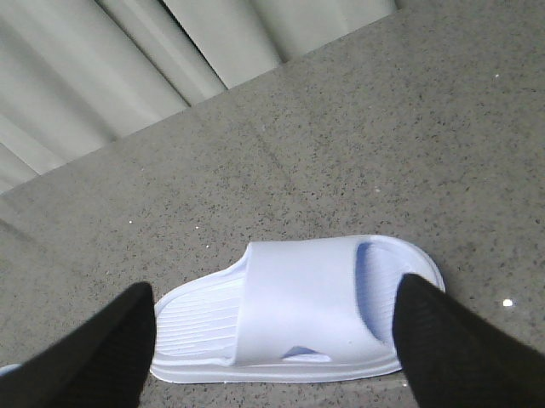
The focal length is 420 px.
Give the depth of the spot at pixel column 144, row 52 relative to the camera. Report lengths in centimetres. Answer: 63
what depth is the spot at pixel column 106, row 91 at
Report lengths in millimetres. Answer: 682
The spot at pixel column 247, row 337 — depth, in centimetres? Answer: 26
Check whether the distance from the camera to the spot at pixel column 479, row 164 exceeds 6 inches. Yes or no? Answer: yes
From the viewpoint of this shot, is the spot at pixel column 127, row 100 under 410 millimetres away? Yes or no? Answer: no
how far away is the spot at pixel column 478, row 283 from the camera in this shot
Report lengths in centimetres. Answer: 26
